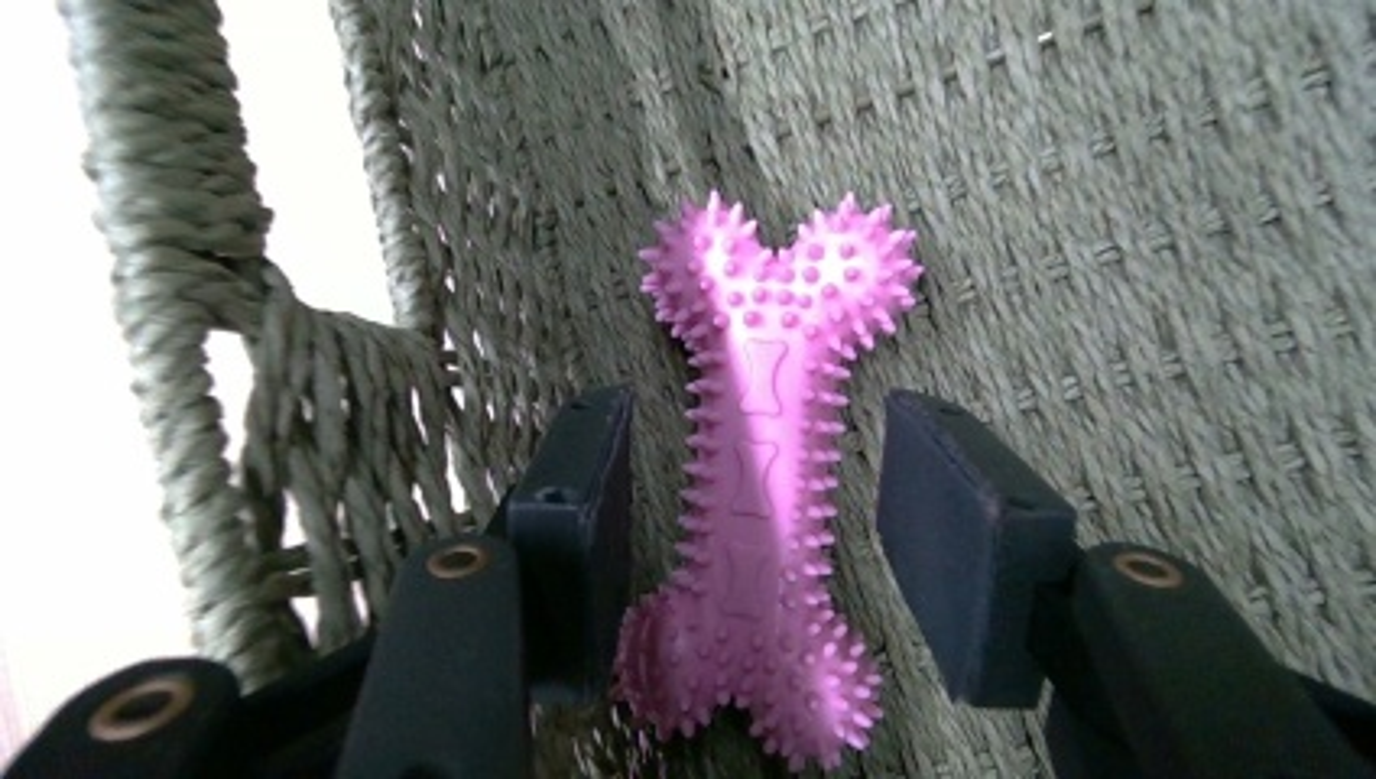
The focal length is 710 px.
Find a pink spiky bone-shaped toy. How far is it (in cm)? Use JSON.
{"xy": [738, 641], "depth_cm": 13.2}
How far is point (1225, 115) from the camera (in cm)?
15.0
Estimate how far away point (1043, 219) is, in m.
0.16
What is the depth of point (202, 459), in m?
0.07
